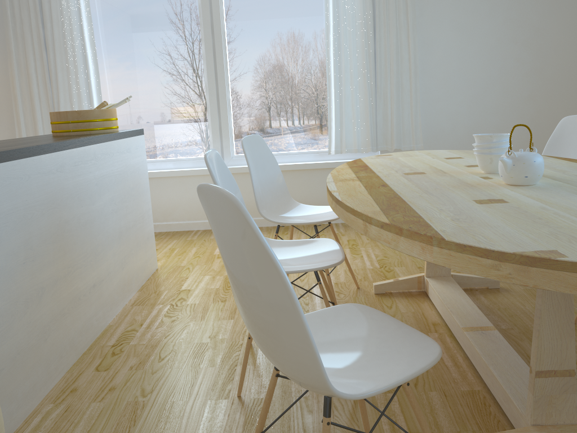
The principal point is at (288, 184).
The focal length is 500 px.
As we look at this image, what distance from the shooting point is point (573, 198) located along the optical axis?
4.89 ft

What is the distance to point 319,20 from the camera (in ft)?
13.8

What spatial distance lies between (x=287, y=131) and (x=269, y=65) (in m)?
0.58

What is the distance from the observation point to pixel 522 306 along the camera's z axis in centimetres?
246

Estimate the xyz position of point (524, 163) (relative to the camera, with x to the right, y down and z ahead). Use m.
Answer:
(0.80, -0.07, 1.69)

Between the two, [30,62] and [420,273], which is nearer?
[420,273]

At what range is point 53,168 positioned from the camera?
2068 mm

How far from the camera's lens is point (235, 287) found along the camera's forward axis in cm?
110

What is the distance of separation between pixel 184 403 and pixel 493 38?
144 inches

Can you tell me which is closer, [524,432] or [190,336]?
[524,432]

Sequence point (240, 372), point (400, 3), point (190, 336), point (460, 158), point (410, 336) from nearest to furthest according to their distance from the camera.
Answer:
point (410, 336) → point (240, 372) → point (190, 336) → point (460, 158) → point (400, 3)

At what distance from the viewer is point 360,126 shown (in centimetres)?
412

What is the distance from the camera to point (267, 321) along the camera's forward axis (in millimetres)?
1007

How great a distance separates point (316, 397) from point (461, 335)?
69cm

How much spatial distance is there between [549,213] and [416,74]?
9.71ft

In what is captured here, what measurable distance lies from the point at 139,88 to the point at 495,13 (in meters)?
3.04

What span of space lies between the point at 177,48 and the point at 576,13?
3.29 m

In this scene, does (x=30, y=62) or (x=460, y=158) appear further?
(x=30, y=62)

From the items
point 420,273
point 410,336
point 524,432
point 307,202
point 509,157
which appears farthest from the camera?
point 307,202

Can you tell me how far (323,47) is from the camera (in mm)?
4229

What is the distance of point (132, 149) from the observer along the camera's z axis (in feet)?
9.96

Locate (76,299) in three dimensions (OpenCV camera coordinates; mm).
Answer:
(-940, 505, 2209)

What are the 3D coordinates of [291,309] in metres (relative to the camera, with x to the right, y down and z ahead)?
(0.01, 0.23, 0.93)
